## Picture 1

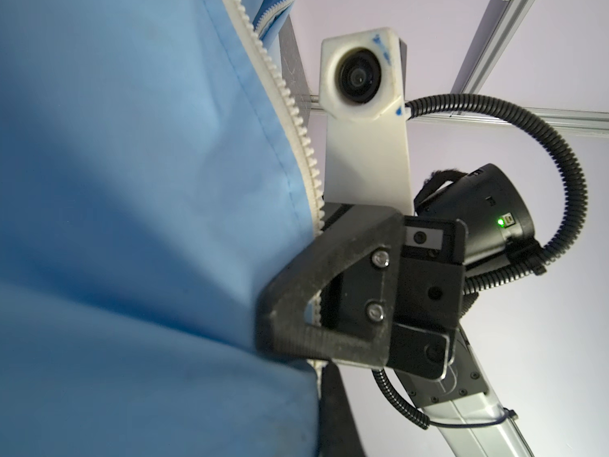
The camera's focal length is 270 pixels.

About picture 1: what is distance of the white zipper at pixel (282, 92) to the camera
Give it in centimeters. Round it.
8
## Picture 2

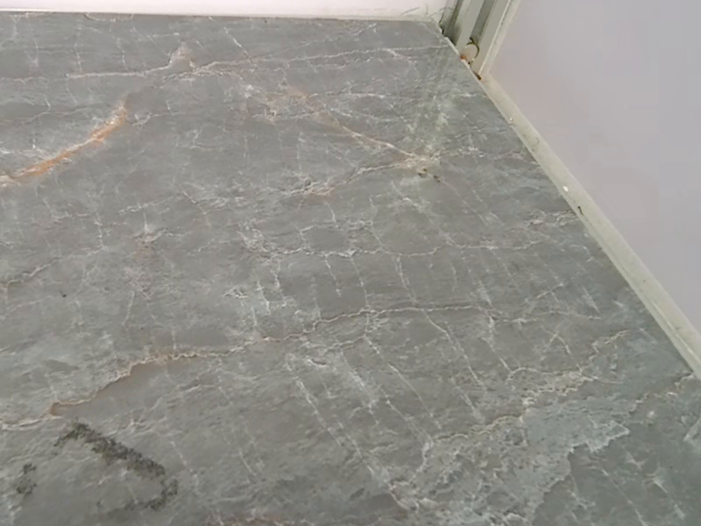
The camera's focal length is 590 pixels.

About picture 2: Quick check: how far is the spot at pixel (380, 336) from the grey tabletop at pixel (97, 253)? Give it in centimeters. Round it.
12
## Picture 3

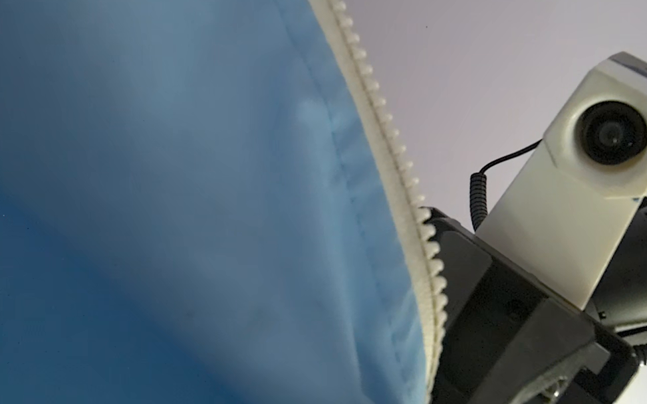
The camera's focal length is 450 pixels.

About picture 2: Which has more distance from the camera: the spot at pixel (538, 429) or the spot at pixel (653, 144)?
spot at pixel (653, 144)
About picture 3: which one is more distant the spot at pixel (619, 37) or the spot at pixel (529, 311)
spot at pixel (619, 37)
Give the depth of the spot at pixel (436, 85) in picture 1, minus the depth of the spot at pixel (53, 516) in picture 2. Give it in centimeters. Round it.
51
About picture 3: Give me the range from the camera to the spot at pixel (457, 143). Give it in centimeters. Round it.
72
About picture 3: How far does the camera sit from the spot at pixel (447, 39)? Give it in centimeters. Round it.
72
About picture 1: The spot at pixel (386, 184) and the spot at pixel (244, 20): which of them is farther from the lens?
spot at pixel (386, 184)
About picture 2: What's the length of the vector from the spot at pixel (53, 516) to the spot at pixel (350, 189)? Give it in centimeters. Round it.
19
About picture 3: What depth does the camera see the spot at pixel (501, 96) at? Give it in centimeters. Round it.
70
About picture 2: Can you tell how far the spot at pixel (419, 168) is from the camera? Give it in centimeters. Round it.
32
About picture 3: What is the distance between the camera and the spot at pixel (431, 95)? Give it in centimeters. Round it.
73
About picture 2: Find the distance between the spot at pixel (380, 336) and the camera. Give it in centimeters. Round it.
24
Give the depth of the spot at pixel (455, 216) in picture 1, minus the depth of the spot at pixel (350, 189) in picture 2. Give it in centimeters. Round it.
-11
